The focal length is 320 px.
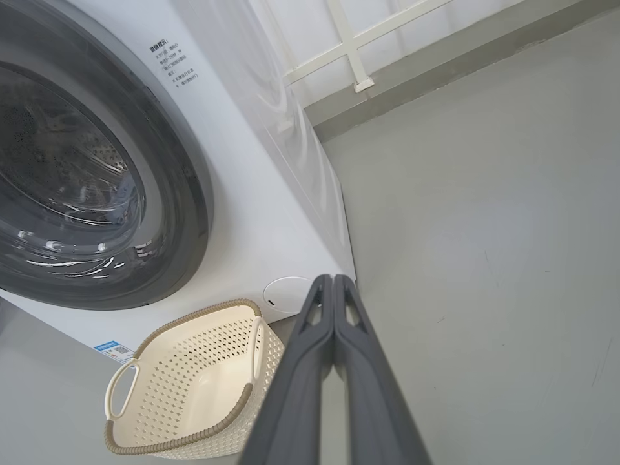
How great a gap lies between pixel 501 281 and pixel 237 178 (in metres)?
0.404

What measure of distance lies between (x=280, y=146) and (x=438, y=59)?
33.22 inches

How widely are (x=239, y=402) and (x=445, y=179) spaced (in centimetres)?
58.2

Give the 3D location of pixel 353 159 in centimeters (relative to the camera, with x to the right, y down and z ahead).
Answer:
(13.0, -21.6, 93.4)

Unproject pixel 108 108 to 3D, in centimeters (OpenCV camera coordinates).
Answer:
(-19.7, -12.1, 31.1)

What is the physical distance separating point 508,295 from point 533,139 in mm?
388

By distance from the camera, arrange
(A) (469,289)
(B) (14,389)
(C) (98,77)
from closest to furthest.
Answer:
1. (C) (98,77)
2. (A) (469,289)
3. (B) (14,389)

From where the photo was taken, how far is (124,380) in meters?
0.542

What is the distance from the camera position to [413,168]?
0.769 m

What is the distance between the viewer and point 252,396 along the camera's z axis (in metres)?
0.400

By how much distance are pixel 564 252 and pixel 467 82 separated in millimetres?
712

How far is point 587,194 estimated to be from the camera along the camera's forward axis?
0.480 metres

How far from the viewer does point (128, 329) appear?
0.617 metres

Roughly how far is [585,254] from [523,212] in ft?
0.401

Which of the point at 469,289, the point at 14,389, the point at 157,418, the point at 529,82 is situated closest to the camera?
the point at 469,289

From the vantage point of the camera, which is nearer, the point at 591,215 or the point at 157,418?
the point at 591,215

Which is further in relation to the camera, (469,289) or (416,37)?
(416,37)

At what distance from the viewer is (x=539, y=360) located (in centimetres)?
35.9

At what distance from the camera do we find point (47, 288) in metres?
0.499

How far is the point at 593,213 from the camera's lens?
453 mm

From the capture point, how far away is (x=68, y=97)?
320 mm

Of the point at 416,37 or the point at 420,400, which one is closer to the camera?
the point at 420,400

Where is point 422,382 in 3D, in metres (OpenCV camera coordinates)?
(0.149, 0.200, 0.413)
